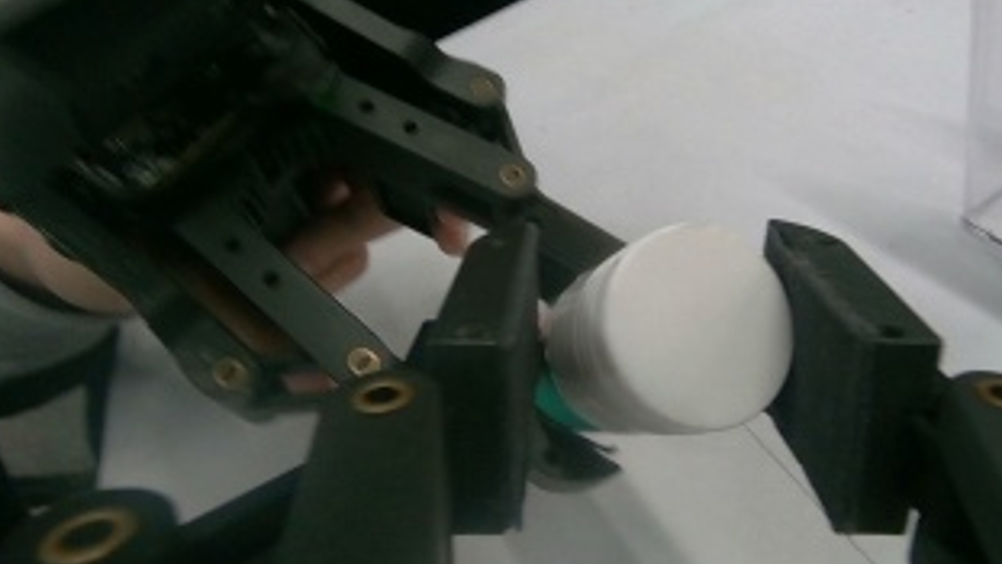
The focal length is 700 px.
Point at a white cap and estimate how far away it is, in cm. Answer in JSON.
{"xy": [681, 327], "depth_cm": 8.4}
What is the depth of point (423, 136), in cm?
14.7
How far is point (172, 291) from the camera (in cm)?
12.8
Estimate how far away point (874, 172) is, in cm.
26.4
